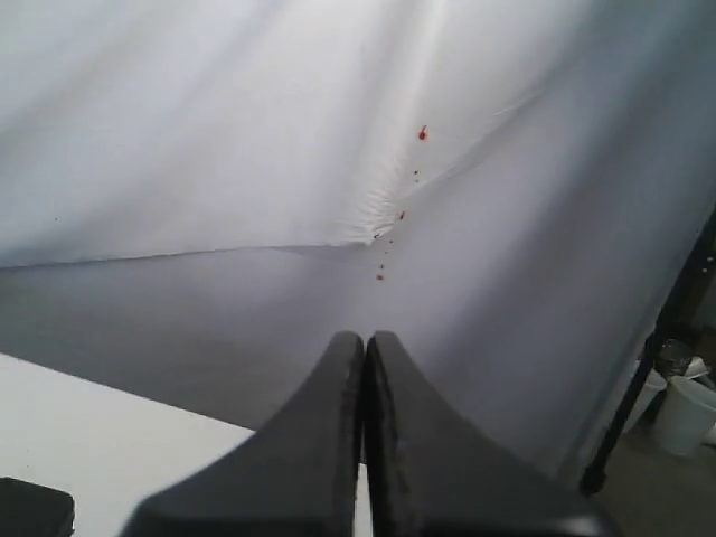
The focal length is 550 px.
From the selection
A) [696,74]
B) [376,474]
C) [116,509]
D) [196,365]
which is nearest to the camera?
[376,474]

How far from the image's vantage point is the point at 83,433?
1.988 feet

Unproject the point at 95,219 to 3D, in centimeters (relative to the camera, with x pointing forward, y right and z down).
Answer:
(89.4, -42.1, -4.3)

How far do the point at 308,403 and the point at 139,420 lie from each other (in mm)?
644

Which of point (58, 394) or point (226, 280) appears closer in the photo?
point (58, 394)

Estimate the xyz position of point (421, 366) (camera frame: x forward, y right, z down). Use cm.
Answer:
(99.8, 11.5, 21.7)

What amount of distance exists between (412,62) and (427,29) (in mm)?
50

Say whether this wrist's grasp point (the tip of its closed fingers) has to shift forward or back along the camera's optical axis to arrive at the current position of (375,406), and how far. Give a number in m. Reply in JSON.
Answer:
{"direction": "back", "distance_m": 0.027}

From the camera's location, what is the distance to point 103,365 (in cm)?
98.8

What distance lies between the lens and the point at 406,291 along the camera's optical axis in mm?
955

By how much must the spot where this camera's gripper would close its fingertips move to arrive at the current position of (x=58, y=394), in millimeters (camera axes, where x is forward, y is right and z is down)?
(525, -348, 138)

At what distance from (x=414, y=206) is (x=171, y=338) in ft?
1.593

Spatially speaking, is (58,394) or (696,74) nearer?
(58,394)

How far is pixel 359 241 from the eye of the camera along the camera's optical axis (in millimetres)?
904

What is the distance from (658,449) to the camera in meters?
2.717

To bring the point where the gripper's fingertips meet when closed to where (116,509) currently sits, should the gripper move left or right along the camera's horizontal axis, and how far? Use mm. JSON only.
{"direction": "left", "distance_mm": 232}

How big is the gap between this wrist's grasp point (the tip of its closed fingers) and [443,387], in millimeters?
931

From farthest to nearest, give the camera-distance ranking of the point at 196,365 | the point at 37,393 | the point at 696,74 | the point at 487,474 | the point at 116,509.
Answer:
the point at 196,365, the point at 696,74, the point at 37,393, the point at 116,509, the point at 487,474

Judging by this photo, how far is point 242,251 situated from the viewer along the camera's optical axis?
92.5 cm

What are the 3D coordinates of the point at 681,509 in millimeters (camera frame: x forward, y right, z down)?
(2294, 1341, 1087)

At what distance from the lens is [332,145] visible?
2.826 feet

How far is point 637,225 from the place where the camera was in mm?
912

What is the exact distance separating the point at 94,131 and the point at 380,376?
34.48 inches

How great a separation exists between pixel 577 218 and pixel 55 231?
2.789 feet

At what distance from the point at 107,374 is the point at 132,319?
119 millimetres

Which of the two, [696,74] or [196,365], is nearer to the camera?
[696,74]

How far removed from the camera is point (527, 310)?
952 millimetres
